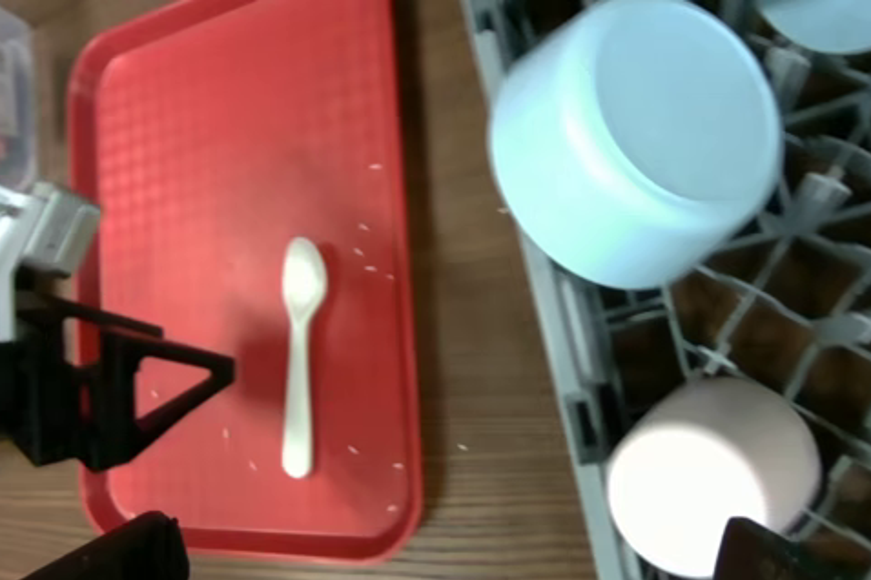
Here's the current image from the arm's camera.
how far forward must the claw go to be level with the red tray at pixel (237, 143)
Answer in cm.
37.5cm
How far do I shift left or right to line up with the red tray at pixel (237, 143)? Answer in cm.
left 15.4cm
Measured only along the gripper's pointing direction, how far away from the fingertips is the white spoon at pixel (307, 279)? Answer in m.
0.296m
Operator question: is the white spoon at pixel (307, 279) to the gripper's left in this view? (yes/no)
yes
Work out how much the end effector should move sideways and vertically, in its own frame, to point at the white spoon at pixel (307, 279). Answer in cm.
left 9.3cm, down 6.3cm
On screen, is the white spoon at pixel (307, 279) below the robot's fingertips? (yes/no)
no
